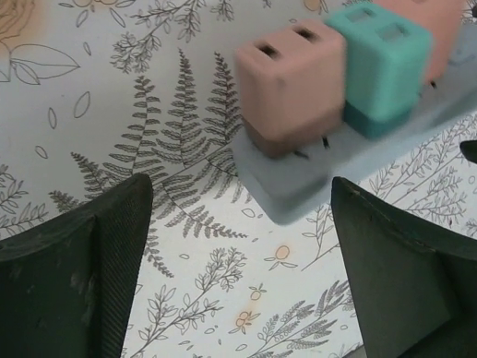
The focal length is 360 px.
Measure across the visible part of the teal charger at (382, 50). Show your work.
True span ≈ 5.4 cm
Edge pixels: (373, 4), (397, 127)
Apparent span = √((397 − 373)² + (127 − 4)²) = 125 px
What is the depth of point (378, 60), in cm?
13.5
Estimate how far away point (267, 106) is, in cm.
13.9
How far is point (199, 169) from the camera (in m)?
0.18
